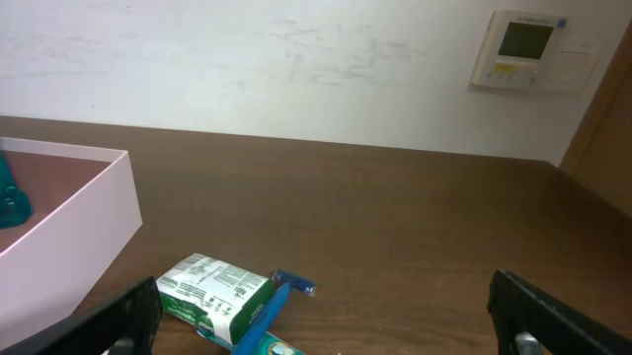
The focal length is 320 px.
- For this photo, is the point at column 91, row 191 or the point at column 611, row 157 closer to the camera?
- The point at column 91, row 191
- How much more depth does the point at column 455, row 308 have than the point at column 68, row 217?
- 70 mm
- whats closer to the camera the point at column 400, row 252 or the point at column 171, row 261
- The point at column 171, row 261
- Work out how far the point at column 523, row 102 is from the camera's viewpoint.
- 609 mm
- What's the 3D distance the point at column 171, row 261 to the point at column 523, row 102?
- 659 mm
- What is the Euclidean distance between the point at column 400, row 252 and the point at column 91, row 191?
- 313 mm
